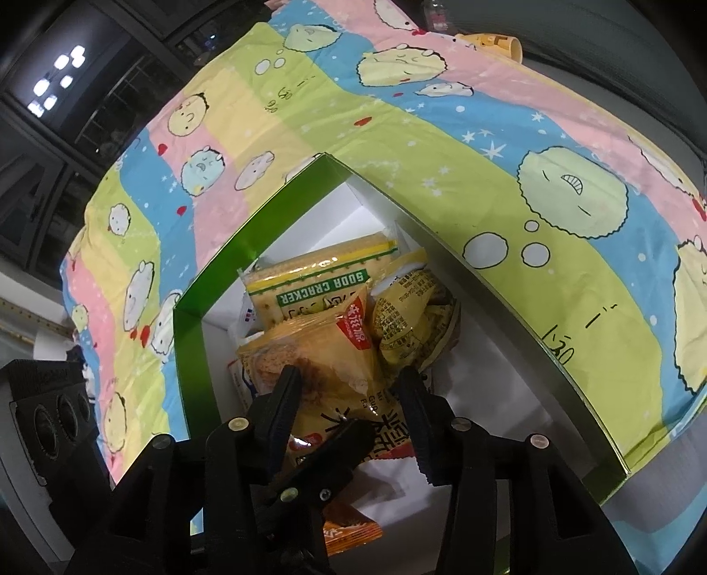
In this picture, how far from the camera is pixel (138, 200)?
about 44.2 cm
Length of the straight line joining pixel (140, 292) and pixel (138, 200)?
about 21.0 cm
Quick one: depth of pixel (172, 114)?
about 38.9 cm
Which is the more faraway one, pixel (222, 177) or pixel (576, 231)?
pixel (222, 177)
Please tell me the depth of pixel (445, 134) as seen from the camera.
about 24.5 cm
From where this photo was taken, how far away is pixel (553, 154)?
about 18.4 cm
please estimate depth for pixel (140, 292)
about 45.7 cm
